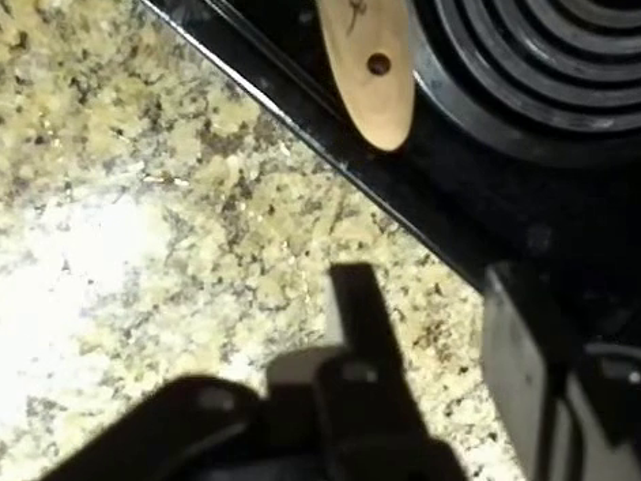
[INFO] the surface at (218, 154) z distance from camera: 0.481 m.
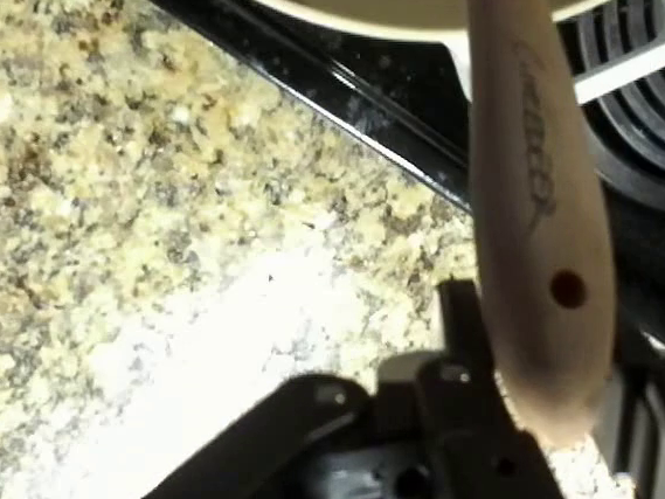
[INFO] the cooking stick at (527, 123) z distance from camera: 0.149 m.
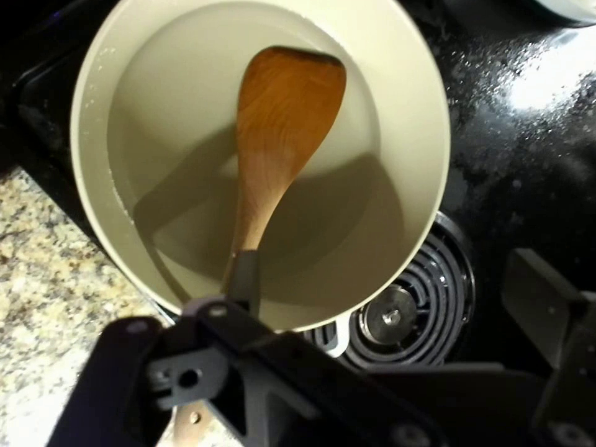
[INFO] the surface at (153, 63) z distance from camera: 0.338 m.
